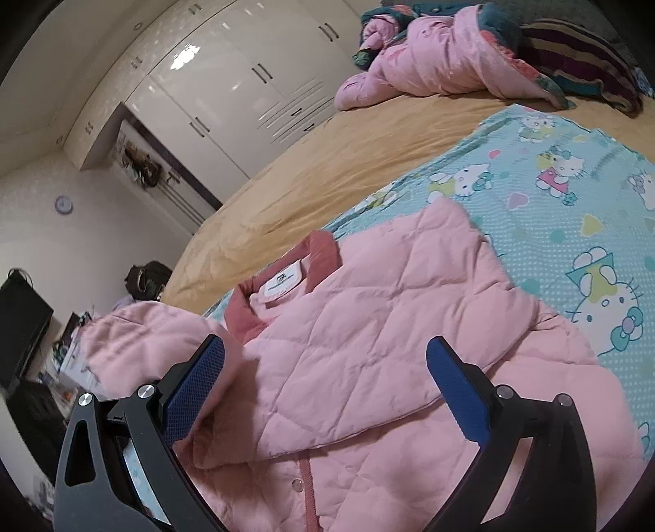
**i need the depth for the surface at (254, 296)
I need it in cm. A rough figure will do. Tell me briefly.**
The camera is separated from the surface at (254, 296) by 44 centimetres.

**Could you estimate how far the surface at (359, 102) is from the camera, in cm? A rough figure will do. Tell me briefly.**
The surface at (359, 102) appears at a camera distance of 109 centimetres.

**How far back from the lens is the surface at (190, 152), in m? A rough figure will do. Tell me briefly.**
In this image, the depth of the surface at (190, 152) is roughly 2.05 metres.

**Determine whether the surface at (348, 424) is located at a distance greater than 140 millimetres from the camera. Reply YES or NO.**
YES

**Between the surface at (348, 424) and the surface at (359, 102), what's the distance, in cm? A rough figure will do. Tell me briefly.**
A string stretched from the surface at (348, 424) to the surface at (359, 102) would measure 137 centimetres.

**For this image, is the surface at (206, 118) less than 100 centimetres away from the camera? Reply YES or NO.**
NO

